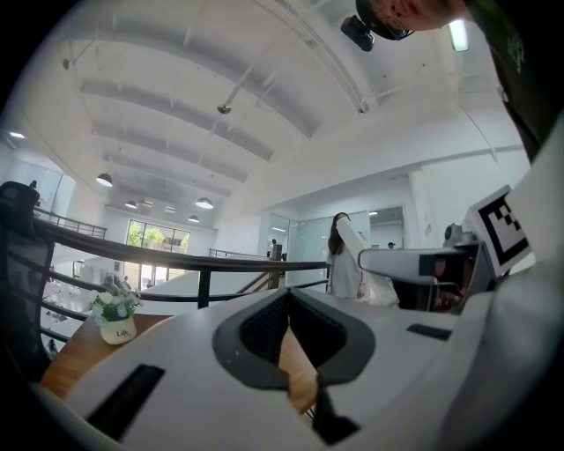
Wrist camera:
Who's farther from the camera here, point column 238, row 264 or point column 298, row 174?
point column 298, row 174
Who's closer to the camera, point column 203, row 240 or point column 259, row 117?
point column 259, row 117
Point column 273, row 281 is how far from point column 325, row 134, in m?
3.18
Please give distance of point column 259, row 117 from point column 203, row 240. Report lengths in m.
5.44
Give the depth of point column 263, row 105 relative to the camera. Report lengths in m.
1.86
